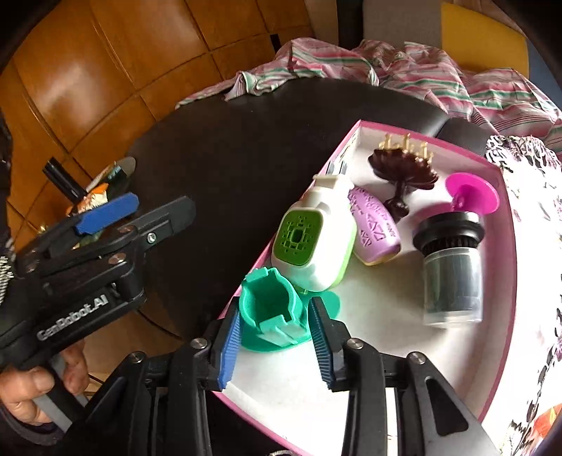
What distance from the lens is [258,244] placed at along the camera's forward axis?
0.20 metres

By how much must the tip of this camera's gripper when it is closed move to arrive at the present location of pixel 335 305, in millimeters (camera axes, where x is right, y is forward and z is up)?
(40, 11, -5)

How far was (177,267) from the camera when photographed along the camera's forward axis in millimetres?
215

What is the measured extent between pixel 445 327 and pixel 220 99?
714 mm

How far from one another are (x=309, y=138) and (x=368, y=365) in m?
0.29

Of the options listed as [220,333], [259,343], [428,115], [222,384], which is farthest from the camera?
[428,115]

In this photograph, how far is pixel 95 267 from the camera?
2.27 inches

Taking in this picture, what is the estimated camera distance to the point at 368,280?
14.8 cm

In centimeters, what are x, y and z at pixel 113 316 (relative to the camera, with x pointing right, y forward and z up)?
(-6.3, 6.3, -2.8)

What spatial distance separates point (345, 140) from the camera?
20.1 cm

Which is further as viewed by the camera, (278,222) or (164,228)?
(278,222)

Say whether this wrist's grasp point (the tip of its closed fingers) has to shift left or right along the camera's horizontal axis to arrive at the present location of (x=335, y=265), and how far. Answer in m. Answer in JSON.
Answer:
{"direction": "right", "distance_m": 0.034}

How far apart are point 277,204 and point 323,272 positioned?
0.12 meters

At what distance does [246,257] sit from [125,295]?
136 millimetres

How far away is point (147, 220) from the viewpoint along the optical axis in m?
0.09

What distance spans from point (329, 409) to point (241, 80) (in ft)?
2.20

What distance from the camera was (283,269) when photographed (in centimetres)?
13.4

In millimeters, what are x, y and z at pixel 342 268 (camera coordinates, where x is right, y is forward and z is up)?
(40, 127, -14)

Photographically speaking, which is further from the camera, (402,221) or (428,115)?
(428,115)

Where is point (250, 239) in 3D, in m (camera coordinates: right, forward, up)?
(-0.025, 0.207, 0.005)

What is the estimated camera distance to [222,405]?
0.399 feet

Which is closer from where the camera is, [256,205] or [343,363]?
[343,363]

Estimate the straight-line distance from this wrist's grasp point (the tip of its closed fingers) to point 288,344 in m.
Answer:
0.03

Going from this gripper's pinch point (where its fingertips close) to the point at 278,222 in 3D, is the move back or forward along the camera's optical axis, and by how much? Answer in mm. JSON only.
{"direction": "forward", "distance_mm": 79}

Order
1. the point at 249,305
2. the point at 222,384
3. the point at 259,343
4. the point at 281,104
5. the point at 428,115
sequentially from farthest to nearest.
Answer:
the point at 281,104 → the point at 428,115 → the point at 259,343 → the point at 249,305 → the point at 222,384

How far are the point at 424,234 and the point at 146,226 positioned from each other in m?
0.16

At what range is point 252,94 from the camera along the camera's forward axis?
0.47m
